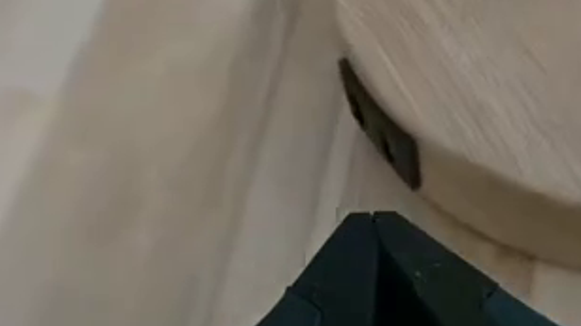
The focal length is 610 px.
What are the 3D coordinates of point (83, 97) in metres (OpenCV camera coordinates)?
(-0.058, -0.019, 0.178)

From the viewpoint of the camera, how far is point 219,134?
0.529ft

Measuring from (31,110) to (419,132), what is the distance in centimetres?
11.8

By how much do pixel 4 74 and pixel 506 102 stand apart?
0.148m

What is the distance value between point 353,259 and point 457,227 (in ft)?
0.192

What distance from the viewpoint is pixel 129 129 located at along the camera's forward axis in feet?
0.555

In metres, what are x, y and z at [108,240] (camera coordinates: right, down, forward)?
(-0.044, 0.019, 0.156)

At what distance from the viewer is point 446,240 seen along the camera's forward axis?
135mm

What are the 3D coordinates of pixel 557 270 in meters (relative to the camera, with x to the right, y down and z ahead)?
(0.056, 0.023, 0.126)

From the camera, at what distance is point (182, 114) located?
16.7 centimetres

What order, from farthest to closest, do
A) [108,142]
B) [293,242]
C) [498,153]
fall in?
[108,142], [293,242], [498,153]

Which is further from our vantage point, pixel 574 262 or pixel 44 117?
pixel 44 117

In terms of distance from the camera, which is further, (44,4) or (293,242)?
(44,4)

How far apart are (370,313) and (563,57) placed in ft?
0.244

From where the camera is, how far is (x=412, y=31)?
0.127 m

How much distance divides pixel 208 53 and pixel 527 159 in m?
0.097

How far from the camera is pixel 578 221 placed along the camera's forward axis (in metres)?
0.108

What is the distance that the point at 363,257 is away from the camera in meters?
0.085

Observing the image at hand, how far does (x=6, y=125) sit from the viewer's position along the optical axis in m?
0.180

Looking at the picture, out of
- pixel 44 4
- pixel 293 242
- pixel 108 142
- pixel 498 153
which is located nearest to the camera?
pixel 498 153

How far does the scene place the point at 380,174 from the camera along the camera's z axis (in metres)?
0.146

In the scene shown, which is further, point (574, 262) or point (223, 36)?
point (223, 36)

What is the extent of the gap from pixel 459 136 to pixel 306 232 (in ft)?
0.151
